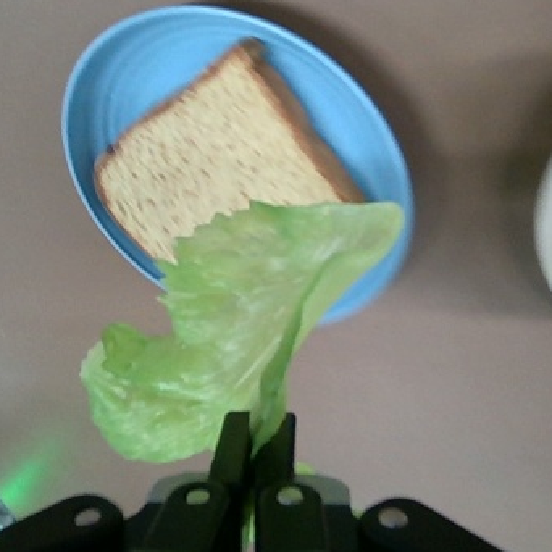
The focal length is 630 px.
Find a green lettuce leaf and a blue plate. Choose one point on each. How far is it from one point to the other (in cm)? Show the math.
Green lettuce leaf: at (255, 278), depth ≈ 18.2 cm
Blue plate: at (158, 50), depth ≈ 32.4 cm
Offset across the image ≈ 12.2 cm
Depth offset = 32.4 - 18.2 = 14.2 cm
Total distance = √(offset across the image² + depth offset²) = √(12.2² + 14.2²) = 18.7 cm
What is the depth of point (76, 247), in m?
0.47
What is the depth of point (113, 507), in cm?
11.4
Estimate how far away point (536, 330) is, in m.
0.38
